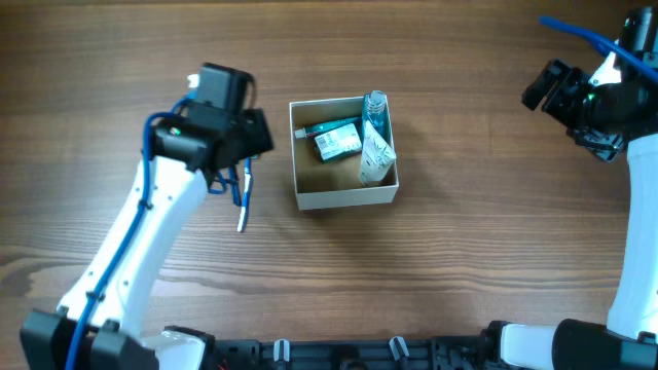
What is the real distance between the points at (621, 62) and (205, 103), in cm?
45.9
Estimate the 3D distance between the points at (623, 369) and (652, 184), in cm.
15.9
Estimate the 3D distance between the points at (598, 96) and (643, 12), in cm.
9.2
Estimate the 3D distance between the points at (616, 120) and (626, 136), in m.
0.05
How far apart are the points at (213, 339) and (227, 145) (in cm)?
33.1
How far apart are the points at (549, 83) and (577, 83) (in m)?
0.03
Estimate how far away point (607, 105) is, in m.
0.50
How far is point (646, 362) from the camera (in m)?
0.38
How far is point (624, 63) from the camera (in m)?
0.49
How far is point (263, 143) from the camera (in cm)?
68.5
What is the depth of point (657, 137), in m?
0.41
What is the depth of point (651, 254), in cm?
39.9
